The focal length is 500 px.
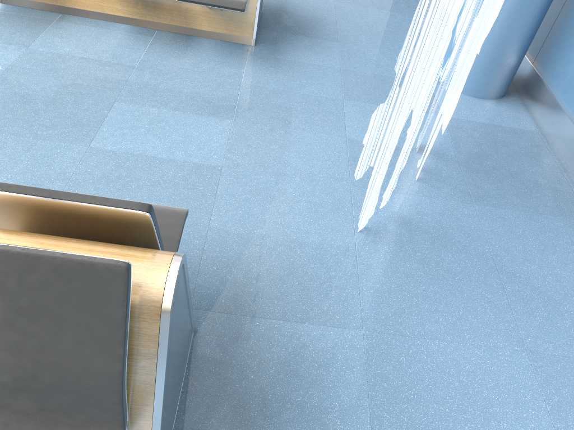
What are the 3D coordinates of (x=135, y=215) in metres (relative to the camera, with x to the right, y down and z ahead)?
(-0.37, 0.00, 1.21)

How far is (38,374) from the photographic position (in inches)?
45.1

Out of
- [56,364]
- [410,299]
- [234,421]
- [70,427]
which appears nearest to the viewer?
[56,364]

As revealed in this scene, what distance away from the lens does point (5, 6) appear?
3.81 meters

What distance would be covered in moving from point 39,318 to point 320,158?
6.98 feet

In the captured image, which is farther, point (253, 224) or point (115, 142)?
point (115, 142)

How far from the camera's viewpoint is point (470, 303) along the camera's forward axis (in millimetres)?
2335

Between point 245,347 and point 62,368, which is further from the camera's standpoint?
point 245,347

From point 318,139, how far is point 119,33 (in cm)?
184

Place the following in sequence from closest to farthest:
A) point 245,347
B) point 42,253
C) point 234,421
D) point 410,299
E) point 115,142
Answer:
point 42,253 → point 234,421 → point 245,347 → point 410,299 → point 115,142

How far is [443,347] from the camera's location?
2.13 meters

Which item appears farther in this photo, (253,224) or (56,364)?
(253,224)

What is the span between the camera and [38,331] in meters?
1.10

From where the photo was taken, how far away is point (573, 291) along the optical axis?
2506 millimetres

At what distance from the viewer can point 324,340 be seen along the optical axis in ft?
6.76

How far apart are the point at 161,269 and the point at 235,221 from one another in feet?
4.25

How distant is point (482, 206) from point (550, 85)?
58.1 inches

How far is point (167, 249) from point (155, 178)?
37.7 inches

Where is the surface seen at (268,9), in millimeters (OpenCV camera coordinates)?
(-168, -1900, 4597)

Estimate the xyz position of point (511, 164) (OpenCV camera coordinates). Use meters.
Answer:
(1.49, -0.34, 3.29)

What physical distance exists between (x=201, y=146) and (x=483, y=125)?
2.07 m

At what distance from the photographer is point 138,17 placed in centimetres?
390

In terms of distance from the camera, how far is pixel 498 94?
12.9 feet
